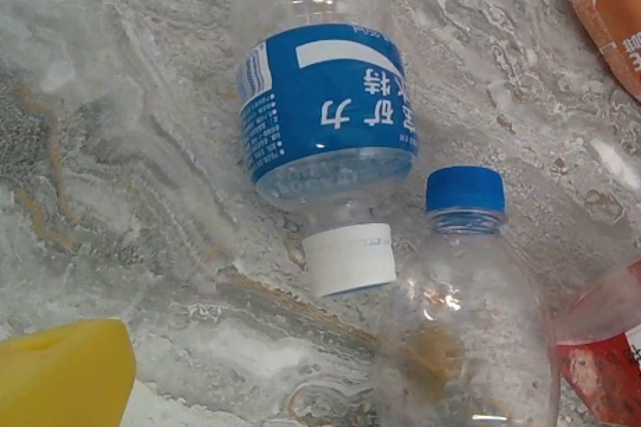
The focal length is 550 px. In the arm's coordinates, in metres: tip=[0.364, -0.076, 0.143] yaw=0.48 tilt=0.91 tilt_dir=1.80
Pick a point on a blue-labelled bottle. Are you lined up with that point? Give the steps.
Blue-labelled bottle: pixel (329, 132)
Spot straight below the gripper: (297, 371)
Offset right in the image ≈ -0.003 m
Offset up in the image ≈ 0.070 m
Image right, in the arm's axes = (cos(yaw), sin(yaw)) = (cos(0.48), sin(0.48)) = (0.887, 0.462)
Image up, in the arm's axes = (-sin(yaw), cos(yaw)) = (-0.462, 0.887)
Move = offset right × image right + offset up × image up = -0.003 × (0.887, 0.462) + 0.070 × (-0.462, 0.887) = (-0.035, 0.061) m
New position = tip + move = (0.364, -0.076) + (-0.035, 0.061) = (0.329, -0.015) m
Length of the move = √((-0.035)² + 0.061²) = 0.070 m
Lined up (within 0.02 m)? 0.070 ≥ 0.02, so no
